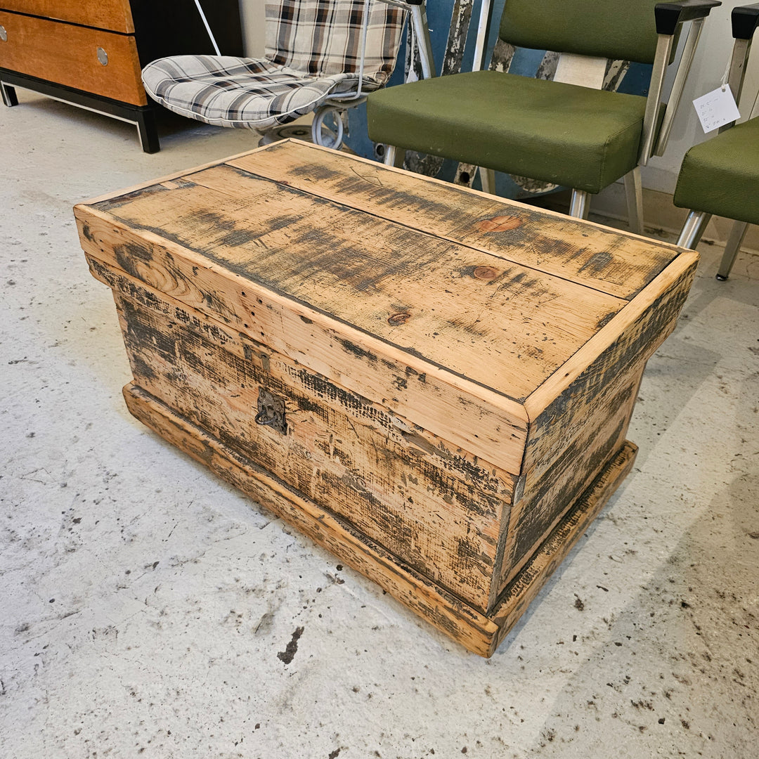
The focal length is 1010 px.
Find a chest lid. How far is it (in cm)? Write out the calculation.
Pixel: (390, 282)
Edges: (76, 209), (618, 332)
Apparent span = √((618 - 76)² + (332 - 209)²) = 556 px
True span ≈ 74.3 cm
Depth = focal length · true span / apparent span = 1010 · 74.3 / 556 = 135.0 cm
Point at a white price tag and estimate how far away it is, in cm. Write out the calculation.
Pixel: (717, 108)
Edges: (701, 121), (731, 95)
Apparent span = √((731 - 701)² + (121 - 95)²) = 40 px
True span ≈ 7.3 cm
Depth = focal length · true span / apparent span = 1010 · 7.3 / 40 = 184.3 cm
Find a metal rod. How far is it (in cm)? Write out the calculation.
Pixel: (679, 85)
Edges: (656, 154), (699, 18)
Apparent span = √((699 - 656)² + (154 - 18)²) = 143 px
True span ≈ 24.9 cm
Depth = focal length · true span / apparent span = 1010 · 24.9 / 143 = 175.9 cm
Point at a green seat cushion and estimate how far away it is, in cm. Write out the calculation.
Pixel: (514, 126)
Edges: (367, 107), (639, 140)
Apparent span = √((639 - 367)² + (140 - 107)²) = 274 px
True span ≈ 49.5 cm
Depth = focal length · true span / apparent span = 1010 · 49.5 / 274 = 182.5 cm
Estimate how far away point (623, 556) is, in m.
1.473
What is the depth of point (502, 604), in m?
1.327
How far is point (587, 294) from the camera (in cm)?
130.2
